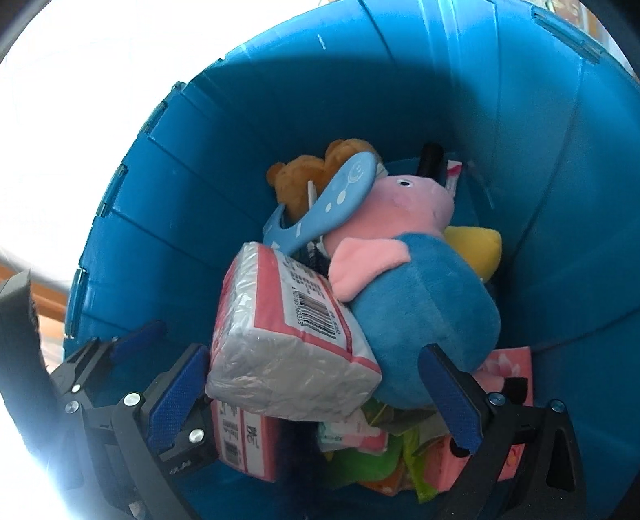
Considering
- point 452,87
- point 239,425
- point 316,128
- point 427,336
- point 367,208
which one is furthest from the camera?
point 316,128

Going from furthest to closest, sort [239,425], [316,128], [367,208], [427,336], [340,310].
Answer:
1. [316,128]
2. [239,425]
3. [367,208]
4. [340,310]
5. [427,336]

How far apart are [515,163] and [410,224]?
0.127 metres

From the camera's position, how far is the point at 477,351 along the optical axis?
0.114 meters

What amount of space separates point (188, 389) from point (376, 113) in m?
0.383

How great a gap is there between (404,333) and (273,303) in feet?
0.224

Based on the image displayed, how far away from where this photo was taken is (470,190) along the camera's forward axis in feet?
0.997

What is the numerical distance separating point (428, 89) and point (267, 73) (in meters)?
0.221

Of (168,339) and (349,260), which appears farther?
(168,339)

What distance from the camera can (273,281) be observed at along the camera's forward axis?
5.08 inches

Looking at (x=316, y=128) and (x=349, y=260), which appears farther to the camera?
(x=316, y=128)

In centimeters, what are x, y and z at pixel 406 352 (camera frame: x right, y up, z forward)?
(4.5, -4.8, 11.9)

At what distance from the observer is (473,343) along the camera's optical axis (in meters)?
0.112

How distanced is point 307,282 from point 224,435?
0.643 feet

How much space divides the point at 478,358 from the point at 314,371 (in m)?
0.095

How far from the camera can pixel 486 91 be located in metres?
0.159

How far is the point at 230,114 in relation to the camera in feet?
1.044

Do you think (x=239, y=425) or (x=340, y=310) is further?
(x=239, y=425)

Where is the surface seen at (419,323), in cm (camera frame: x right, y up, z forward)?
(5.1, -3.2, 11.8)

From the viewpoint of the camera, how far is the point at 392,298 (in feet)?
0.428

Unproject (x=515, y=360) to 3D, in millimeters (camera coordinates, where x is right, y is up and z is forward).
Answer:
(153, -76, 139)

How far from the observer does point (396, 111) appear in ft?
1.018

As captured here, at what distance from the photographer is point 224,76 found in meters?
0.260
